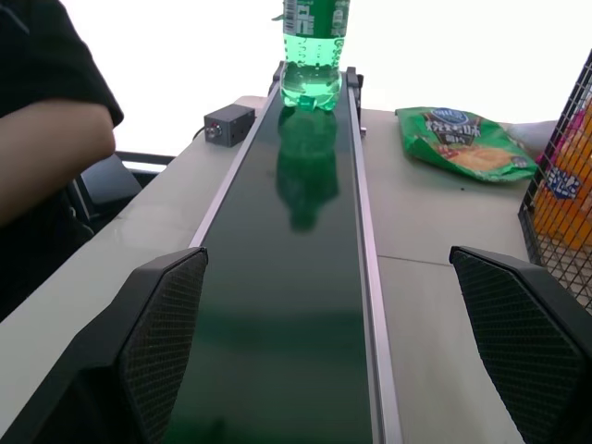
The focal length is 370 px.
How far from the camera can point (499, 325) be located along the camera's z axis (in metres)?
0.079

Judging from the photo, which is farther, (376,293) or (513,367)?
(376,293)

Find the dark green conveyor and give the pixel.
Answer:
[288, 305]

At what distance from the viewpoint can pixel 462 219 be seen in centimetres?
34.3

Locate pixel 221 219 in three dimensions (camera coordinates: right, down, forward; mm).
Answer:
(-41, -2, 205)

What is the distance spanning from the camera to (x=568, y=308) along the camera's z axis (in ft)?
0.212

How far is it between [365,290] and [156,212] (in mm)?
231

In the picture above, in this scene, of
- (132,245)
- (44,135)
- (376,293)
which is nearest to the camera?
(376,293)

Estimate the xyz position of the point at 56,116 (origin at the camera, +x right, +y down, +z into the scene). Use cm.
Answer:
(-24.5, -11.1, 37.0)

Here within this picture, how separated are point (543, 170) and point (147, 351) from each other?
0.352 metres

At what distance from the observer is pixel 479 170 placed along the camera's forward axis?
400 mm

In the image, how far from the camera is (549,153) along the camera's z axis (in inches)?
12.01

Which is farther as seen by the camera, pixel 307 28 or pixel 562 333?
pixel 307 28

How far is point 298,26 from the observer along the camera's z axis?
1.074 feet

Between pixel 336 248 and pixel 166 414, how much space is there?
13.1 cm

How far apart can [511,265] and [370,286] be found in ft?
0.309

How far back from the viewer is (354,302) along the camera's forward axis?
161 mm

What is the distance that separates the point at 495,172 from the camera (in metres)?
0.397
